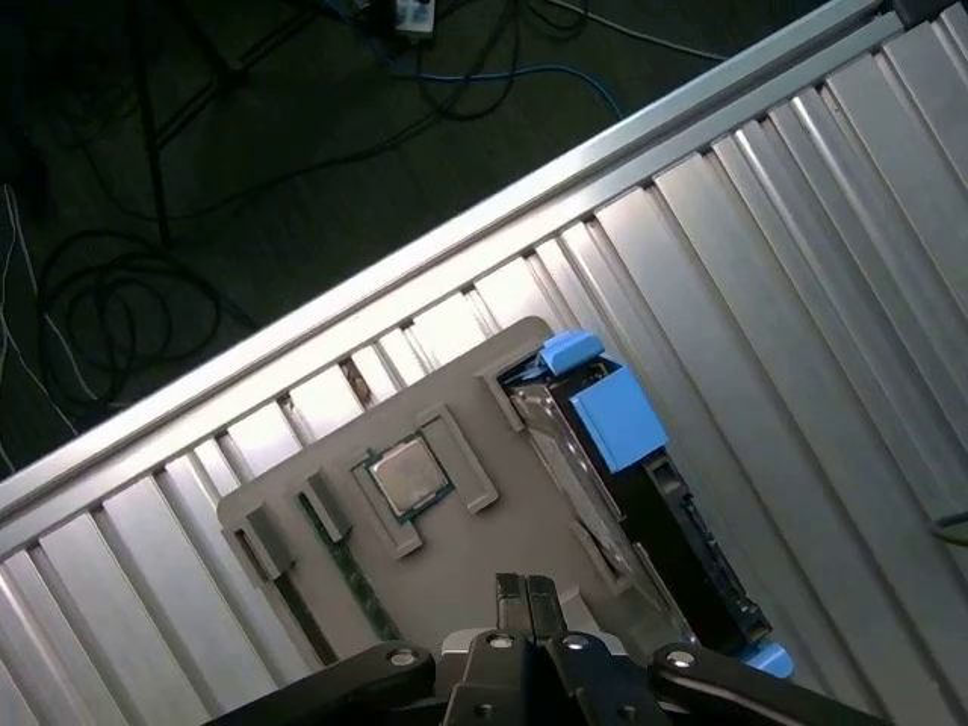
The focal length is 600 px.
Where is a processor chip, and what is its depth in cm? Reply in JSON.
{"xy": [409, 475], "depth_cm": 31.5}
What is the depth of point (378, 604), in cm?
31.8
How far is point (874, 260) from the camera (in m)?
0.343
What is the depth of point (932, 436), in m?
0.342
